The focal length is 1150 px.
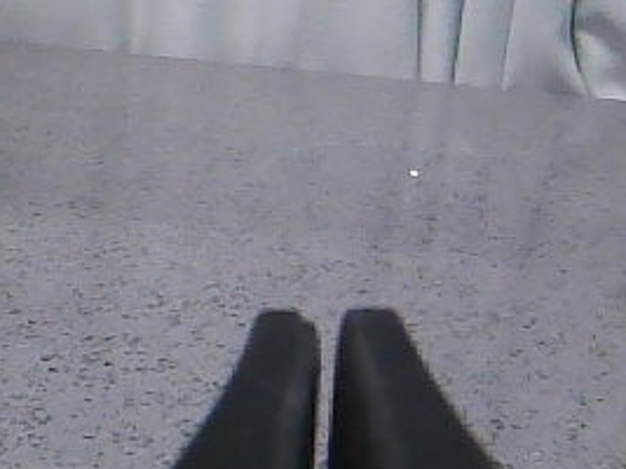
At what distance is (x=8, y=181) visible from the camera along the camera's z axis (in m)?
0.521

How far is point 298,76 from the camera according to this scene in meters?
0.758

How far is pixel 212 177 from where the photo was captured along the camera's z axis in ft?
1.810

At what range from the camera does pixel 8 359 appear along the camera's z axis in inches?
14.77

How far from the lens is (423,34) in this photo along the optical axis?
0.778 metres

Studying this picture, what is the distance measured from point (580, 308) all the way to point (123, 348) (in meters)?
0.177

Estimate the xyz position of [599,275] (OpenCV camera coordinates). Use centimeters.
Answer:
(11.9, 1.7, 48.9)

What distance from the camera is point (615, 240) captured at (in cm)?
52.9

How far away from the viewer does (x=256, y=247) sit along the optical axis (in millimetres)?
479

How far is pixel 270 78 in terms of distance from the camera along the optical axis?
743 millimetres

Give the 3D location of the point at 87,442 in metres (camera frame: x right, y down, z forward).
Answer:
(-0.063, 0.057, 0.337)

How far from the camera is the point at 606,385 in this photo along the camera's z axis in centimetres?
39.7

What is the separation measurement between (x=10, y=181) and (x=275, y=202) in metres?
0.119

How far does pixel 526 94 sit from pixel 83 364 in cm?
46.2

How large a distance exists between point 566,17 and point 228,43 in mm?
229

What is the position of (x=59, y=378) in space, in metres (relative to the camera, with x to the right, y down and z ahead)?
(-0.078, 0.043, 0.368)
